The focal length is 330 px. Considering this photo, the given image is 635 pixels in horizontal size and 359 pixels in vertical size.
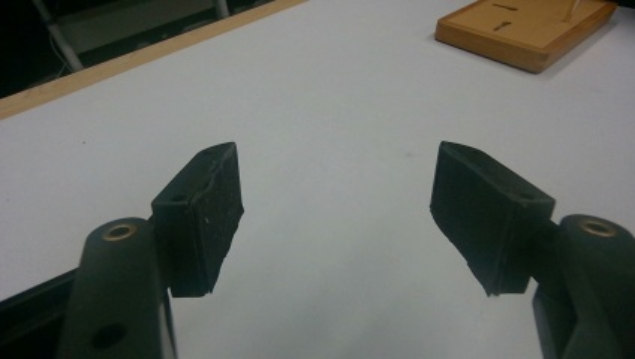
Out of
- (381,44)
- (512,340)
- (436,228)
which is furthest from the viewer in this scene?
(381,44)

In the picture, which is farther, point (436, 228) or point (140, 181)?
point (140, 181)

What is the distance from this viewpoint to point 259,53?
1.223ft

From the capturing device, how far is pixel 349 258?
183 mm

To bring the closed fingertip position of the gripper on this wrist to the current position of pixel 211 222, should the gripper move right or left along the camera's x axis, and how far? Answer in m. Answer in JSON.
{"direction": "left", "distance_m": 0.031}

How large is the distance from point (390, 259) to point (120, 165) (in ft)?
0.682

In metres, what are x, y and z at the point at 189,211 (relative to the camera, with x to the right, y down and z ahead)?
(-0.029, 0.007, 0.072)

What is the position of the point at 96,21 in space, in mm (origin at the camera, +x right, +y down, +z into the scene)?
(-938, -672, 1366)

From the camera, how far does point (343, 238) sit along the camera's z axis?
19.2cm

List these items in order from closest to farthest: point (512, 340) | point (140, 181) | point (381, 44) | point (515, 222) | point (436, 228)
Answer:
point (515, 222) < point (512, 340) < point (436, 228) < point (140, 181) < point (381, 44)

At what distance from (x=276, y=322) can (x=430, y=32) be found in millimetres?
379

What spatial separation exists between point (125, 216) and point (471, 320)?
0.692 feet

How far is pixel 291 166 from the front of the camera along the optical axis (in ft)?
0.779

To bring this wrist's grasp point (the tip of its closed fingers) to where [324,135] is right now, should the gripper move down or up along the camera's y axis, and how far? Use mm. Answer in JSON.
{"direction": "up", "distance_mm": 31}

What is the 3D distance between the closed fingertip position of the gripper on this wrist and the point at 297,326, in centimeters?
9.2

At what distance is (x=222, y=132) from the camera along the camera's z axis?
0.269m

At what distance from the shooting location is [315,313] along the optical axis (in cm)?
16.1

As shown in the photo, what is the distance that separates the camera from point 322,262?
7.15 inches

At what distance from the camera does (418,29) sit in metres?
0.404

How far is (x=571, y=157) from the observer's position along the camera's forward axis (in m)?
0.234

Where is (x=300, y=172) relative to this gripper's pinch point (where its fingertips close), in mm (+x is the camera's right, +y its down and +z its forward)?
(-17, 0, 125)

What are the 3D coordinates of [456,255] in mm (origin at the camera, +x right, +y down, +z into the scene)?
(77, 42, 182)

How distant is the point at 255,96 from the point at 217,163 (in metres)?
0.233

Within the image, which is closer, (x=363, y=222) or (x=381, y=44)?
(x=363, y=222)

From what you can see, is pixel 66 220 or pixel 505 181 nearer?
pixel 505 181

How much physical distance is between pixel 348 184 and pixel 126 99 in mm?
240

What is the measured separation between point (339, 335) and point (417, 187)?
0.111 meters
